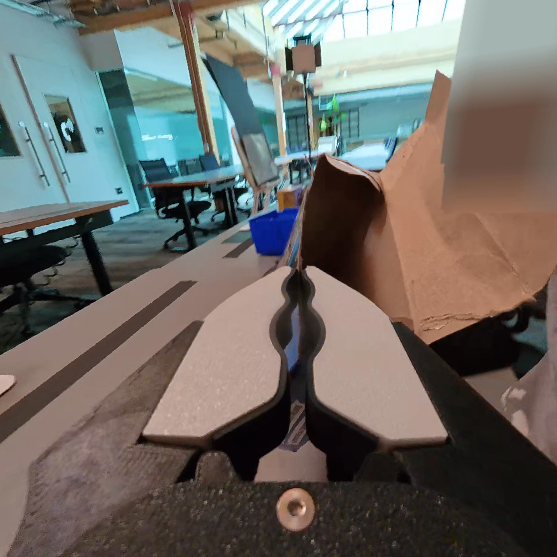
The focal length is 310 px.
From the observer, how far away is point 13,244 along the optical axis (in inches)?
68.13

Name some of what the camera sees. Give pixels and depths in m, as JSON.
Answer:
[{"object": "opened Lego box", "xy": [393, 243], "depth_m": 0.174}]

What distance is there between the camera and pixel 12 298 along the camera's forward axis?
2369 millimetres

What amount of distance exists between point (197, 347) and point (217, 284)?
0.66m

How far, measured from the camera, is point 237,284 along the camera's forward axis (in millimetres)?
723

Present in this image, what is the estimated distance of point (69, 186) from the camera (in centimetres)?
531.0

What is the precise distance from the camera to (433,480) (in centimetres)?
5.3

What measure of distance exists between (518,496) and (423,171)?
16.5 cm

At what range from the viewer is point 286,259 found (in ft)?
0.59

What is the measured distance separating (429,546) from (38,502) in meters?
0.06

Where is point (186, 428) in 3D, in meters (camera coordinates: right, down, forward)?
(-0.018, 0.031, 0.065)

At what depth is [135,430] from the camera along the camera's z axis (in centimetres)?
6.5

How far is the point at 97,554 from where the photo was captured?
0.144ft

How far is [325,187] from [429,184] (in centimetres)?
5.8

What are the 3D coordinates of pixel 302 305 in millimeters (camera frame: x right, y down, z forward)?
(11, 11, 125)
